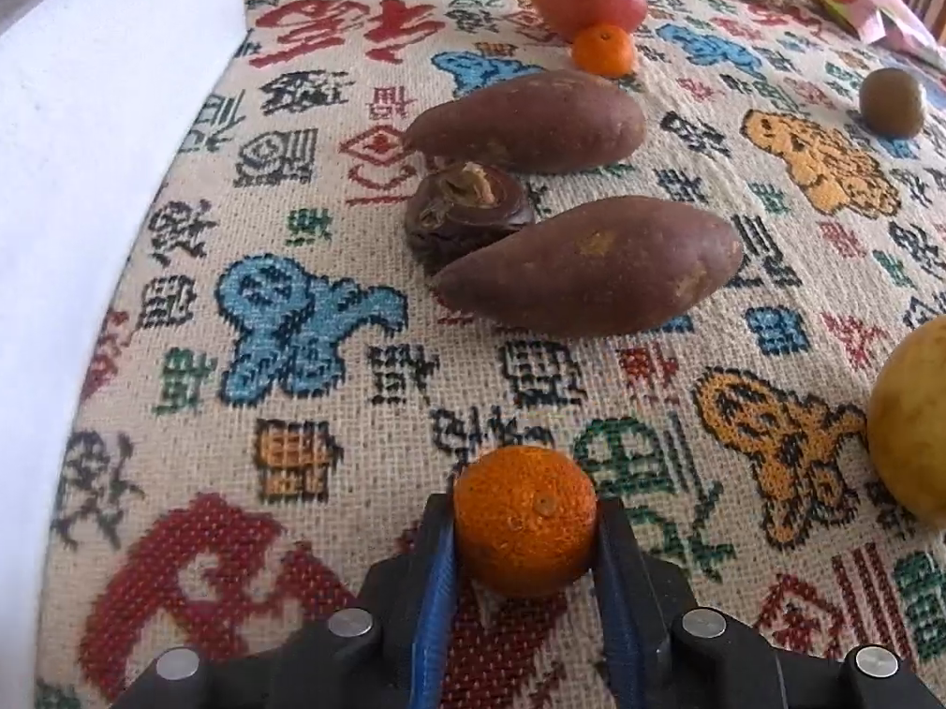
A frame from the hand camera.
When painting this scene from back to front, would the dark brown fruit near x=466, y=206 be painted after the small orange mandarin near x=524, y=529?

no

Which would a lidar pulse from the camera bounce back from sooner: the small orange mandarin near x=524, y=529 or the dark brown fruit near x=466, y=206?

the small orange mandarin

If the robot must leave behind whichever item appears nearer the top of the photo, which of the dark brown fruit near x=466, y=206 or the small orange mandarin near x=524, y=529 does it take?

the small orange mandarin

